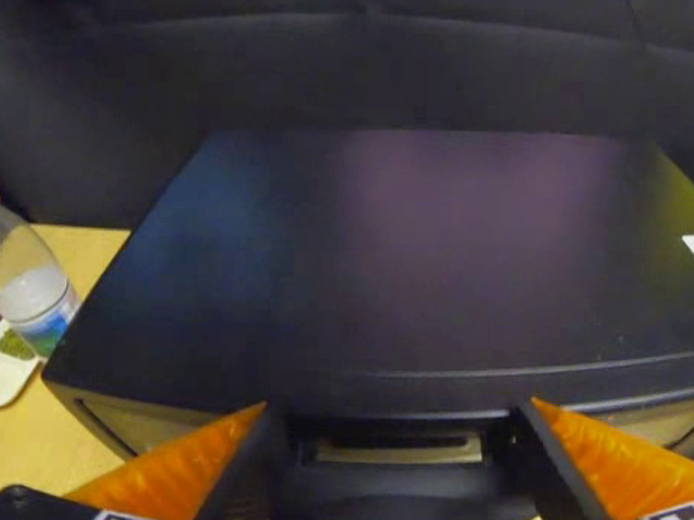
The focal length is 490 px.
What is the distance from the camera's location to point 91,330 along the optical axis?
194 mm

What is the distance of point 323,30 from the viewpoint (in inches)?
19.11

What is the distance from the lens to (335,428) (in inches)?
6.49

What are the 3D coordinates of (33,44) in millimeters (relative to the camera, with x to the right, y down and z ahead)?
(-434, -302, 484)

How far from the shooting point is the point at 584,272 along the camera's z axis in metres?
0.209

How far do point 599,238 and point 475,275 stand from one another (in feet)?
0.249

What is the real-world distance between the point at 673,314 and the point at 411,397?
4.88 inches

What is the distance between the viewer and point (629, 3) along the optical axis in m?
0.432

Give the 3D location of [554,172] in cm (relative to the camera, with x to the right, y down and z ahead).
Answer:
(13.2, -6.2, 28.7)

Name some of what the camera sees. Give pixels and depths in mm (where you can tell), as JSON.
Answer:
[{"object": "door handle", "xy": [391, 499]}, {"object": "plastic bottle", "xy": [17, 267], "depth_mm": 297}]

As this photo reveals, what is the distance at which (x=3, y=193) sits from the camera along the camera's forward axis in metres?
0.645

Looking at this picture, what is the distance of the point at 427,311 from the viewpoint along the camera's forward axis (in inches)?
7.80

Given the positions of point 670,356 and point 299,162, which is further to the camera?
point 299,162

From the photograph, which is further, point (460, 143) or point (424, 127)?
point (424, 127)

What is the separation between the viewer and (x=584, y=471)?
99mm

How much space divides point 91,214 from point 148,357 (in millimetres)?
591

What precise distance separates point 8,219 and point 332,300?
0.269 m

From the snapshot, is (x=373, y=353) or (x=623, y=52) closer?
(x=373, y=353)
